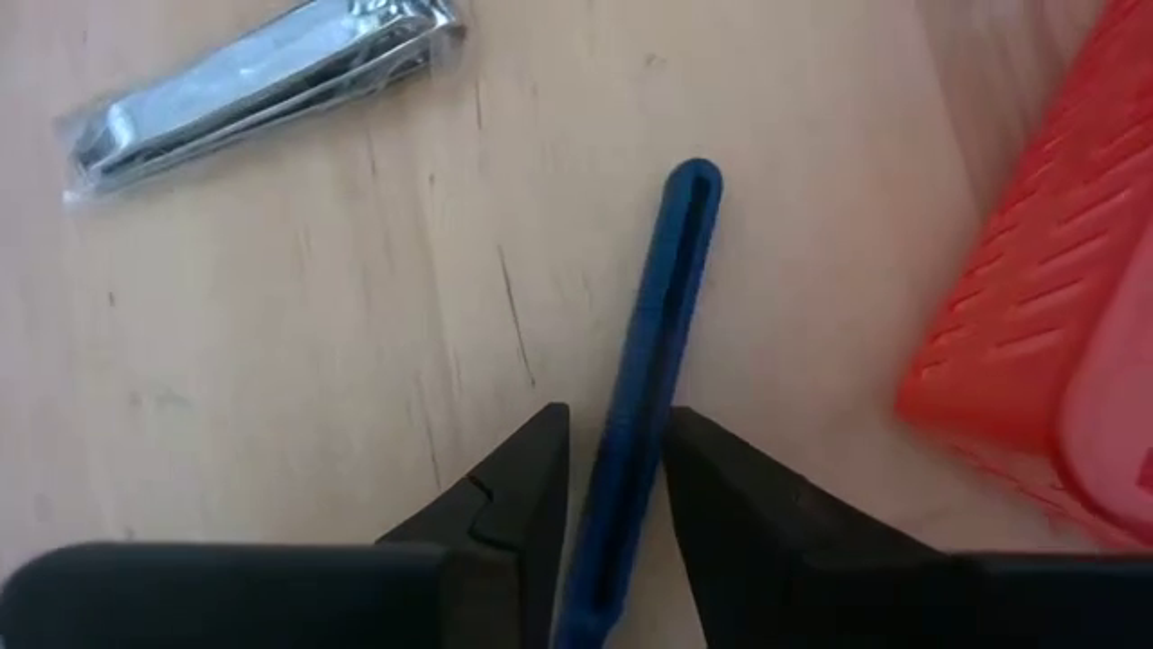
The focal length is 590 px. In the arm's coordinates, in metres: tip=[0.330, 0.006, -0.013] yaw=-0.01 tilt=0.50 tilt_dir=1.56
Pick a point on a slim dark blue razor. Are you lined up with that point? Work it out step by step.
Slim dark blue razor: at (647, 343)
Going straight down, the gripper lands at: (628, 428)
Gap right in the image ≈ 0.003 m
Gap up in the image ≈ 0.015 m
Image right, in the arm's axes = (cos(yaw), sin(yaw)) = (cos(-0.01), sin(-0.01)) = (1.000, -0.010)
Image up, in the arm's axes = (-sin(yaw), cos(yaw)) = (0.010, 1.000)
Move = gap right × image right + gap up × image up = 0.003 × (1.000, -0.010) + 0.015 × (0.010, 1.000) = (0.003, 0.015) m
New position = tip + move = (0.330, 0.006) + (0.003, 0.015) = (0.333, 0.021) m
Length of the move = √(0.003² + 0.015²) = 0.015 m
Lined up (within 0.02 m)? 0.015 < 0.02, so yes
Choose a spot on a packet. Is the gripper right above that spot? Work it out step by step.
Packet: at (271, 82)
Going straight down, the gripper lands at: (628, 428)
Gap right in the image ≈ -0.067 m
Gap up in the image ≈ 0.063 m
Image right, in the arm's axes = (cos(yaw), sin(yaw)) = (cos(-0.01), sin(-0.01)) = (1.000, -0.010)
Image up, in the arm's axes = (-sin(yaw), cos(yaw)) = (0.010, 1.000)
Move = gap right × image right + gap up × image up = -0.067 × (1.000, -0.010) + 0.063 × (0.010, 1.000) = (-0.066, 0.064) m
New position = tip + move = (0.330, 0.006) + (-0.066, 0.064) = (0.264, 0.070) m
Length of the move = √((-0.066)² + 0.064²) = 0.092 m
Lined up (within 0.02 m)? 0.092 ≥ 0.02, so no
